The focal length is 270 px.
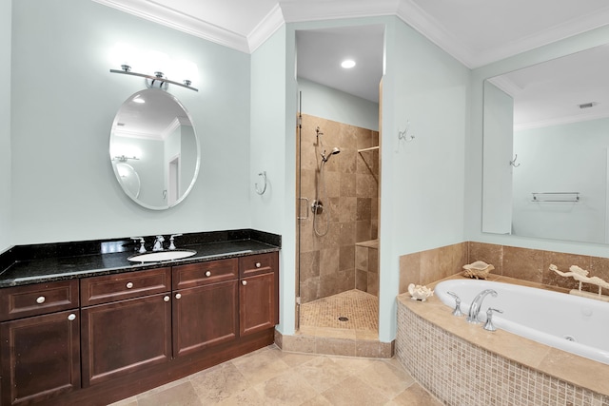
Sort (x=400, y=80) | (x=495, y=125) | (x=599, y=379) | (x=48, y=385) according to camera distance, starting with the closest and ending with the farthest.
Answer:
1. (x=599, y=379)
2. (x=48, y=385)
3. (x=400, y=80)
4. (x=495, y=125)

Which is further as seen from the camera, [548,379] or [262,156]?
[262,156]

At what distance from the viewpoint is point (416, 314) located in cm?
196

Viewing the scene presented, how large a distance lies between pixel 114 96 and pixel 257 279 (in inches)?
70.0

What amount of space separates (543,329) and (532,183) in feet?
4.23

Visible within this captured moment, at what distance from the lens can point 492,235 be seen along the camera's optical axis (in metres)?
2.81

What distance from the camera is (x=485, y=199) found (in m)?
2.85

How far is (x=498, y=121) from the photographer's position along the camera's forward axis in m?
2.79

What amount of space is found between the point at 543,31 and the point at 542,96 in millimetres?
546

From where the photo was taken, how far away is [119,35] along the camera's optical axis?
6.79 ft

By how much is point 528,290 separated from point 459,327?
1.08m

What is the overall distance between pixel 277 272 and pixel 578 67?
122 inches

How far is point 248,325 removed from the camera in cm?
220

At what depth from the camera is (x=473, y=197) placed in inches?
115

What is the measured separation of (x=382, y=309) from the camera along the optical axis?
2.21m

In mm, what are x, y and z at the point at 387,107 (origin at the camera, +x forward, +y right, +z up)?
(2172, 660, 754)

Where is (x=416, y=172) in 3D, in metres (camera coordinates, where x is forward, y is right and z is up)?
(2.38, 0.97, 0.26)

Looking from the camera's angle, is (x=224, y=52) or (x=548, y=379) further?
(x=224, y=52)

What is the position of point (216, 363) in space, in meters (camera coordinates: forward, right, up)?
(2.12, -0.68, -1.25)

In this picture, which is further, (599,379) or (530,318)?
(530,318)

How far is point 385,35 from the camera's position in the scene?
2143mm

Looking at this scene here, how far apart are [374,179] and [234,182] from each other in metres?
1.97

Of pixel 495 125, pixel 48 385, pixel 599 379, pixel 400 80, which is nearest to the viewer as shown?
pixel 599 379
